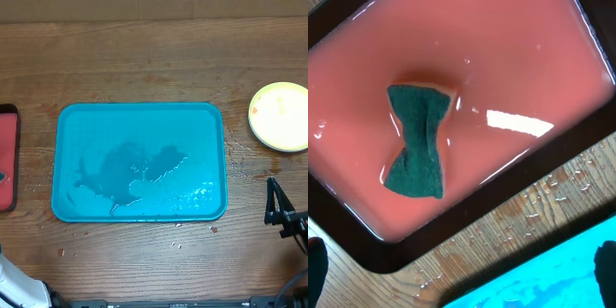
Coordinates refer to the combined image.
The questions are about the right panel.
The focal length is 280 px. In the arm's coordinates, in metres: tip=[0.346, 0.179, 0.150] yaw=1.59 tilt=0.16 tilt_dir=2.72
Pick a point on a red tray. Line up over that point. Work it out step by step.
Red tray: at (529, 60)
Going straight down, the gripper lands at: (449, 140)
Offset right in the image ≈ 0.064 m
Offset up in the image ≈ 0.066 m
Image right, in the arm's axes = (cos(yaw), sin(yaw)) = (cos(1.59), sin(1.59)) = (-0.019, 1.000)
Image up, in the arm's axes = (-sin(yaw), cos(yaw)) = (-1.000, -0.019)
Move = offset right × image right + offset up × image up = 0.064 × (-0.019, 1.000) + 0.066 × (-1.000, -0.019) = (-0.067, 0.063) m
Target = tip + move = (0.346, 0.179) + (-0.067, 0.063) = (0.279, 0.242) m
Length of the move = √((-0.067)² + 0.063²) = 0.092 m
Lined up already (within 0.02 m)? 0.092 ≥ 0.02, so no
